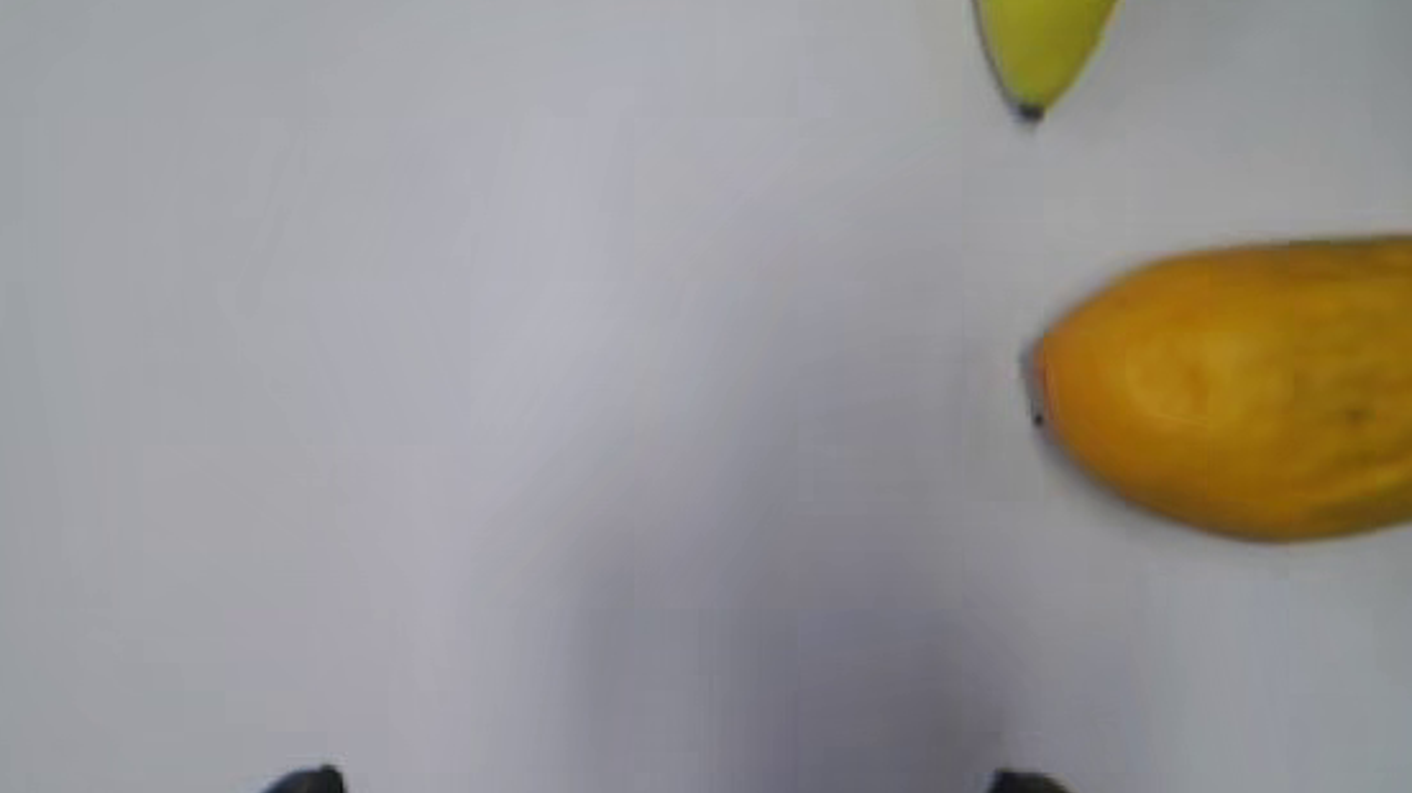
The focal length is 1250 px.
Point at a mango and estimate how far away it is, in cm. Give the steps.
Position in the image: (1262, 384)
Opposite edges: (1235, 245), (1252, 539)
Span in pixels = √((1252 − 1235)² + (539 − 245)²) = 294 px
Actual span ≈ 5.6 cm
Distance = focal length × actual span / span in pixels = 1250 × 5.6 / 294 = 23.8 cm
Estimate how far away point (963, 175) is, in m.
0.277
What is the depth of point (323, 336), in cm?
27.8
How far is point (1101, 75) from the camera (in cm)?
27.7
